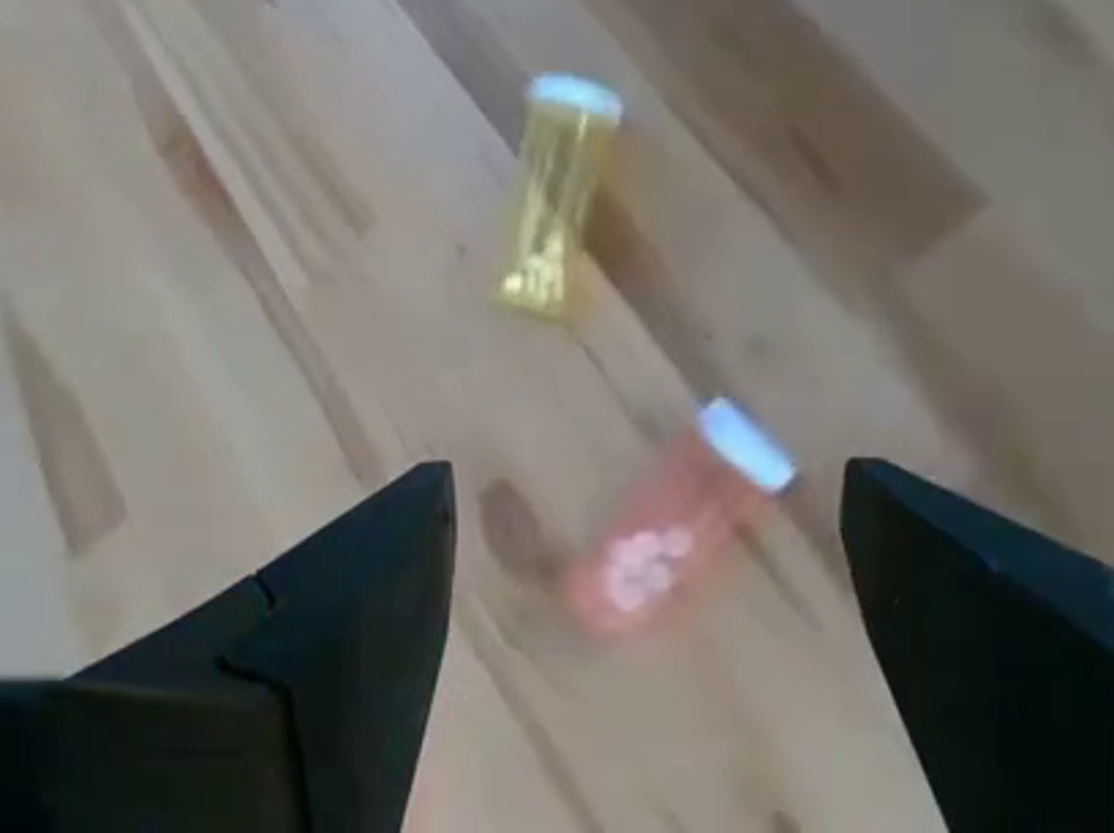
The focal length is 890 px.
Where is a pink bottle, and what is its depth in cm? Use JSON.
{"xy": [676, 515], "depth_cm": 23.4}
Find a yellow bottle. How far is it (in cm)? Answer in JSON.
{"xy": [557, 194], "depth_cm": 25.2}
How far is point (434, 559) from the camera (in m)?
0.09
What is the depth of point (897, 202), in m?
0.22
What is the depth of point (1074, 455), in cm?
20.4
